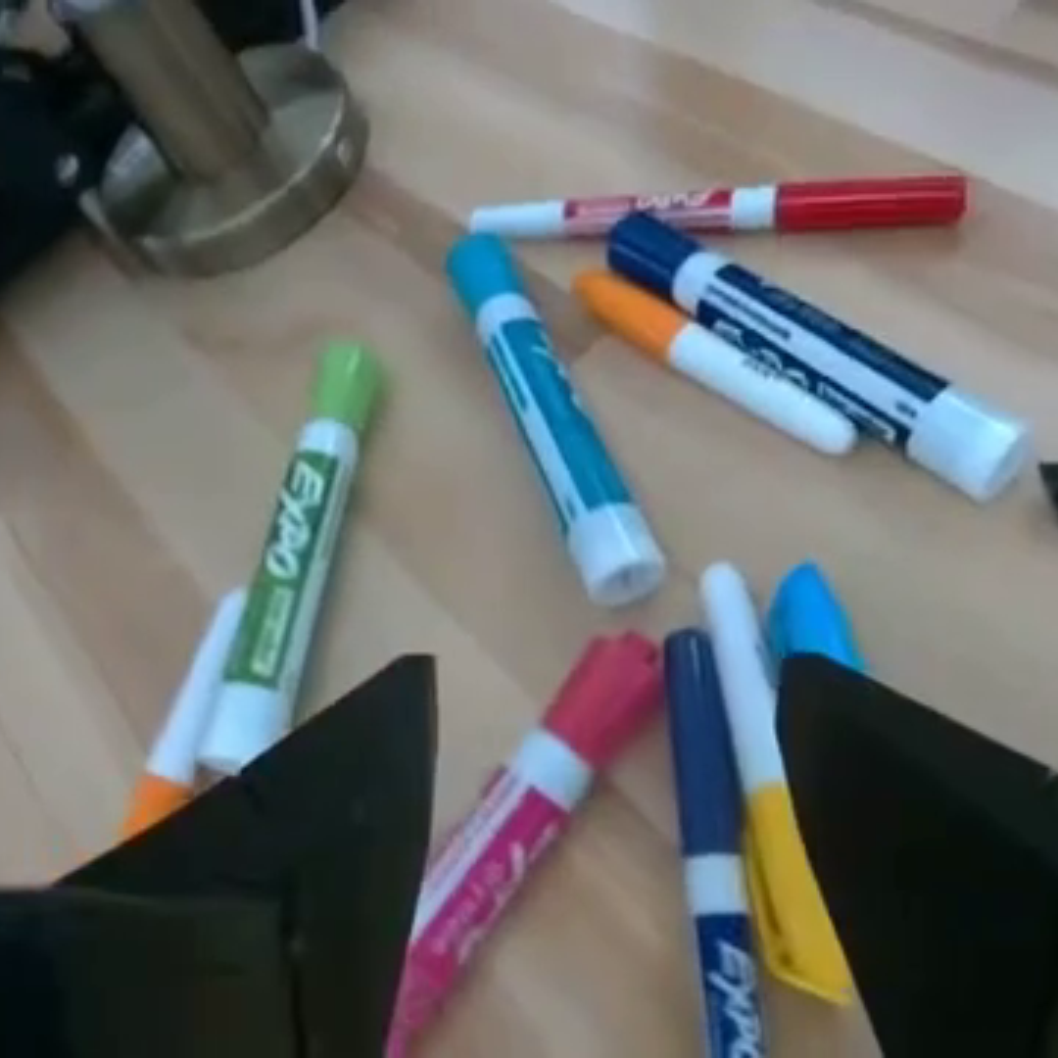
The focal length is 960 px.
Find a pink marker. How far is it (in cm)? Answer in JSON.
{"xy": [603, 706], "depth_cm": 19.4}
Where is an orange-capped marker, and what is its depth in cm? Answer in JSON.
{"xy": [753, 383], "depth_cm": 22.5}
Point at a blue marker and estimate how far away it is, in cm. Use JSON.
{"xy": [618, 556], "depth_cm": 20.7}
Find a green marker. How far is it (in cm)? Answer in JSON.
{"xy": [251, 721], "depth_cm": 21.6}
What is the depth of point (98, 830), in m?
0.231
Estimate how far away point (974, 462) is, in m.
0.194
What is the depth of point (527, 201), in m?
0.291
